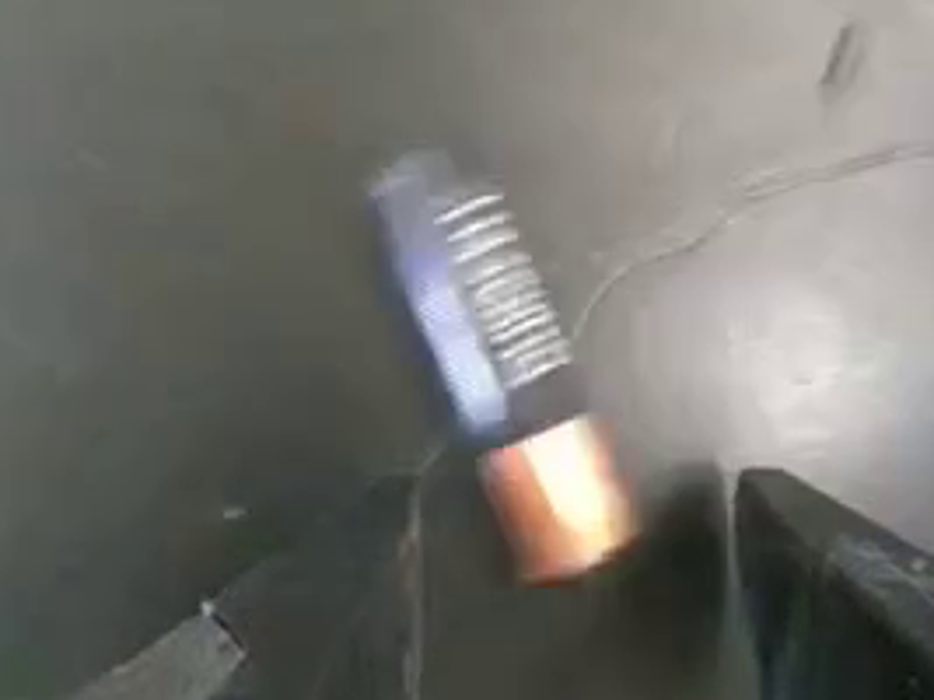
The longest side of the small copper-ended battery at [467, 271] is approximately 44 millimeters.
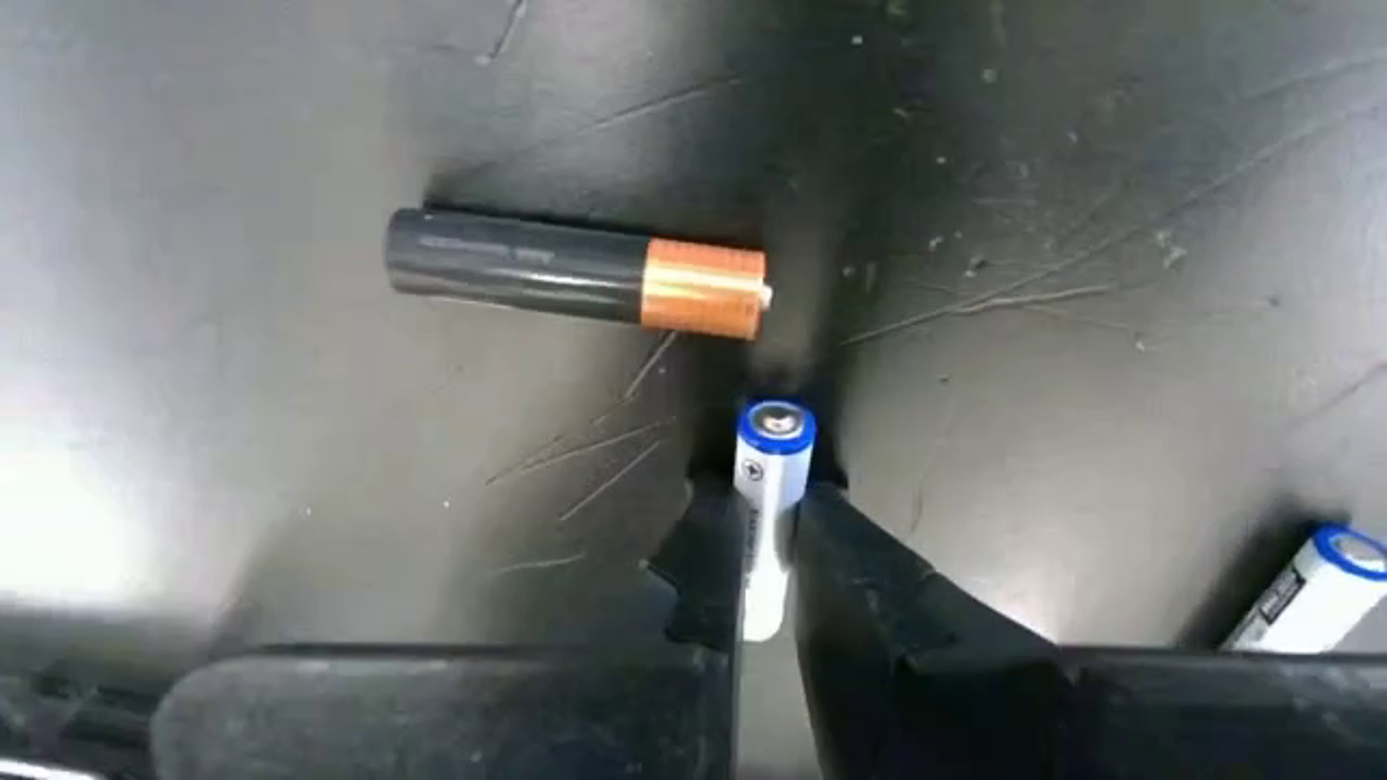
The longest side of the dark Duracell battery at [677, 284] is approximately 46 millimeters.
